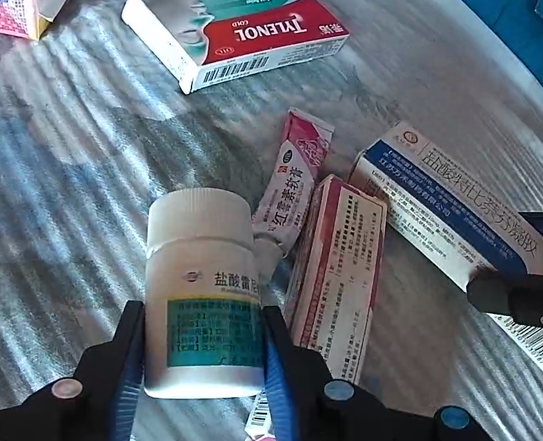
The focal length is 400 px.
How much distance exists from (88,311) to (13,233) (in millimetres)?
41

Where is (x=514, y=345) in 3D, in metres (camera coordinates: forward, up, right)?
(0.175, -0.065, 0.132)

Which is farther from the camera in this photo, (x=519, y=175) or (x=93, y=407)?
(x=519, y=175)

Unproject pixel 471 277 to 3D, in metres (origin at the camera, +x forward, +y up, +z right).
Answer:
(0.149, -0.023, 0.084)

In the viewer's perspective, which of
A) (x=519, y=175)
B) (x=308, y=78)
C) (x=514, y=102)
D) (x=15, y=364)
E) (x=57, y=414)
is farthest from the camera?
(x=514, y=102)

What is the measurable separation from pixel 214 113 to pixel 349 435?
0.144 meters

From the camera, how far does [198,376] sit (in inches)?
3.57

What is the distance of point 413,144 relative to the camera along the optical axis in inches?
6.67

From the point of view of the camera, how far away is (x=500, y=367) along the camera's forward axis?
0.166 meters

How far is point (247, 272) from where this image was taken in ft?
0.360

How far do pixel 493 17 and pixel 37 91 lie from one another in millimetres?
384

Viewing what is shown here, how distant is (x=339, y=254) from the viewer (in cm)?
13.9

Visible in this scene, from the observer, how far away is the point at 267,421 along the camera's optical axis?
4.33 inches

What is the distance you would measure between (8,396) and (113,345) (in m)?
0.052

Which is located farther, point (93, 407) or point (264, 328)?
point (264, 328)

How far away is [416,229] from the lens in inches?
6.24

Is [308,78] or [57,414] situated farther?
[308,78]

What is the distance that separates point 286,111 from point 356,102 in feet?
0.152

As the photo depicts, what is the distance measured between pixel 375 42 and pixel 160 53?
0.150 metres

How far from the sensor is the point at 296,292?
5.22 inches

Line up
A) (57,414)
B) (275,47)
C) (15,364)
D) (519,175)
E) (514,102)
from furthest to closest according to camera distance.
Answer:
(514,102), (519,175), (275,47), (15,364), (57,414)

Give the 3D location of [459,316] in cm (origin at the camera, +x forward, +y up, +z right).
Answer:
(16.9, -4.5, 9.1)

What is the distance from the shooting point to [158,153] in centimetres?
15.5
